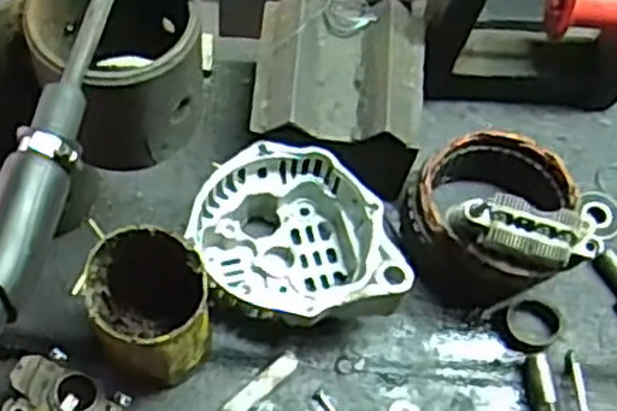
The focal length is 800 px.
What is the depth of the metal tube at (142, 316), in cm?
50.8
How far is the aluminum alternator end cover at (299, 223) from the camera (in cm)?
55.3
